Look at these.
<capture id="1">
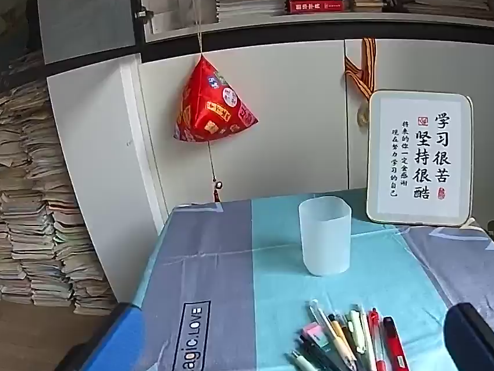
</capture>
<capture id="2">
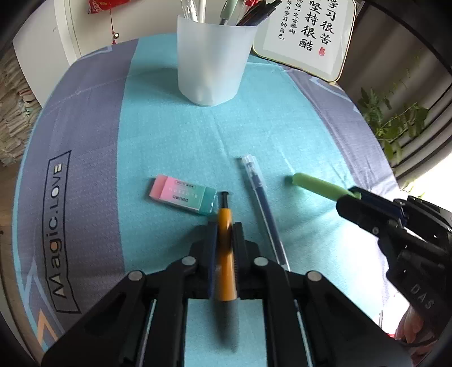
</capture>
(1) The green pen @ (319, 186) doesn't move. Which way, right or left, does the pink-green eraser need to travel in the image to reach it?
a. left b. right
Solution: b
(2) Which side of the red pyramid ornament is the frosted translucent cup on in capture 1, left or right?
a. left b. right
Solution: b
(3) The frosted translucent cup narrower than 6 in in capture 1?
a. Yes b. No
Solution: a
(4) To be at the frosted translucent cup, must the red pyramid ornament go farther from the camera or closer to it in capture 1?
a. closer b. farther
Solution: a
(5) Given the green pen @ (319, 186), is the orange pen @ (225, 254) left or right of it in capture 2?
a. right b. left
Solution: b
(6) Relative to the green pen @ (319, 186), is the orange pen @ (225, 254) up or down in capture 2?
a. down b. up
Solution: a
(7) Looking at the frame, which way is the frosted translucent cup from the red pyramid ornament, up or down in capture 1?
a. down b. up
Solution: a
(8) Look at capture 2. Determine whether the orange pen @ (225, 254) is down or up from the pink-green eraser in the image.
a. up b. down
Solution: b
